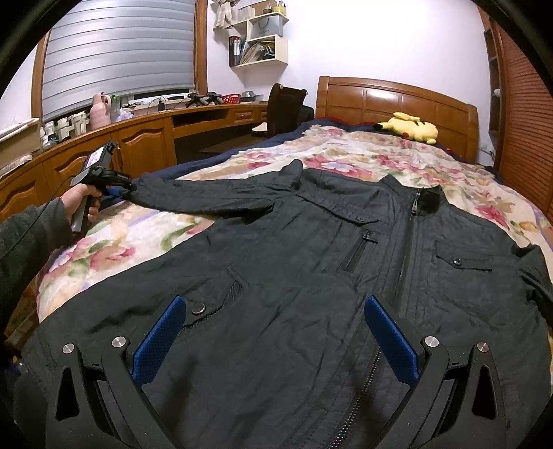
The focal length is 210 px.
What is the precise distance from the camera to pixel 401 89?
1.354 meters

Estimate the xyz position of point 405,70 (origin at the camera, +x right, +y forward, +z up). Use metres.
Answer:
(1.106, 1.255, 1.374)

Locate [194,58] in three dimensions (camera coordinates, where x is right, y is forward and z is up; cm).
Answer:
(-72.0, 143.1, 154.4)

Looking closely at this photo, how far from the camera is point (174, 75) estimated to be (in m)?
1.379

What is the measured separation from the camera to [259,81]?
1.979 m

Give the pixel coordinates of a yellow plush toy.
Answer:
(411,128)

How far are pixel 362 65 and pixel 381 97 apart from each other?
0.366 m

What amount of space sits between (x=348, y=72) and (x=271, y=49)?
30.58 inches

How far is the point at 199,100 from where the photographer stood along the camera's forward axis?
147.1 cm

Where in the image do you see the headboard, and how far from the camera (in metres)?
(397, 100), 1.393 metres

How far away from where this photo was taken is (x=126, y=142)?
35.49 inches

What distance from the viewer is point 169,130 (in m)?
1.096

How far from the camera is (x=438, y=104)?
122.2 cm

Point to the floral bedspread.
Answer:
[363,159]

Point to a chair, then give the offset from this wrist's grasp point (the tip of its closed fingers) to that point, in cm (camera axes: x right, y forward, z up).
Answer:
(287,107), offset (7.8, 116.9, 85.4)

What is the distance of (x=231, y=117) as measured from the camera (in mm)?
1481

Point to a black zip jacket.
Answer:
[346,263]

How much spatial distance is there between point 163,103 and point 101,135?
31.40 inches

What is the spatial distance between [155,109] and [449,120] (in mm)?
2346
